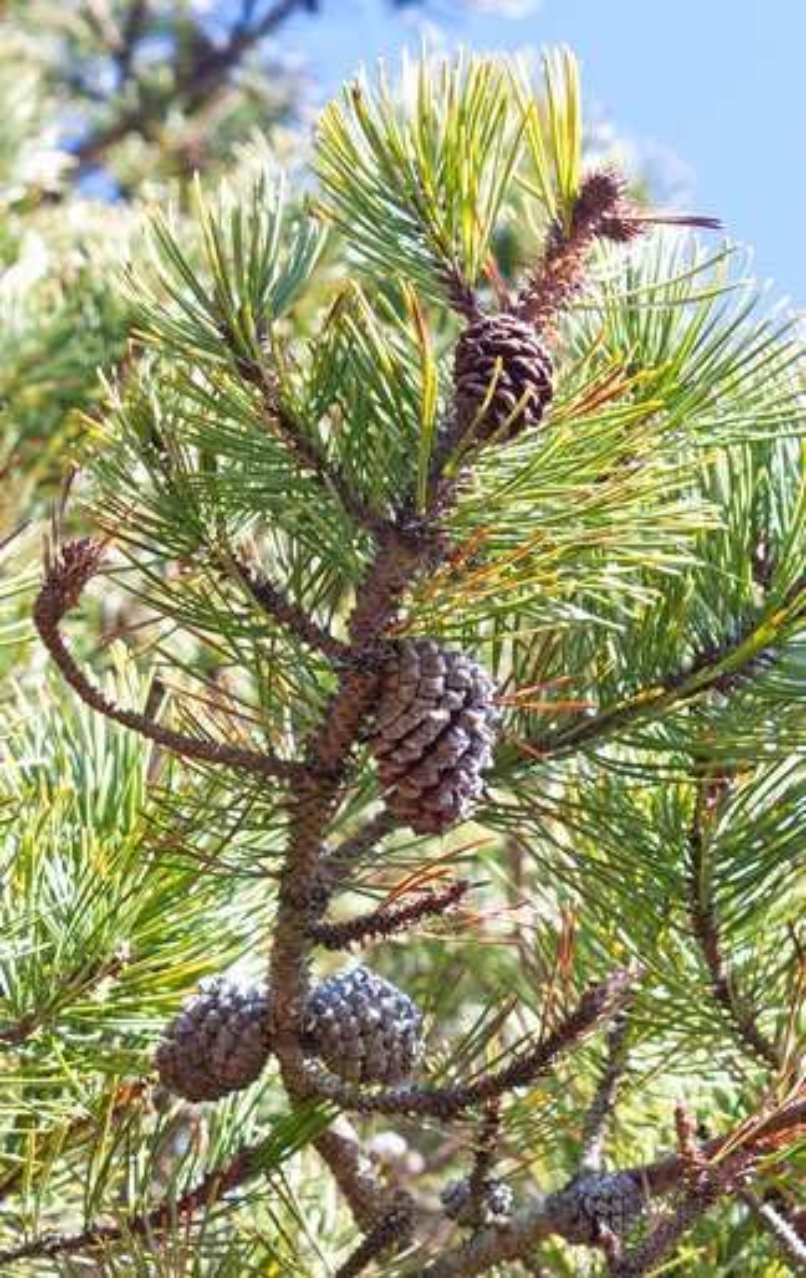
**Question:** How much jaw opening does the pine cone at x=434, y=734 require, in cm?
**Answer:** 3.1 cm

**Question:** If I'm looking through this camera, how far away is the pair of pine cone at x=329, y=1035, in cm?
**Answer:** 61.5 cm

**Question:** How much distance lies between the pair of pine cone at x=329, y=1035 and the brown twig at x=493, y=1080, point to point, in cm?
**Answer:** 6.4 cm

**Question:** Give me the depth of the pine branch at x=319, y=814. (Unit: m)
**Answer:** 0.584 m

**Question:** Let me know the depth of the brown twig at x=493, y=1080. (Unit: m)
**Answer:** 0.570 m

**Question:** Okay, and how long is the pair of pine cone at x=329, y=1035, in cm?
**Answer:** 7.7 cm

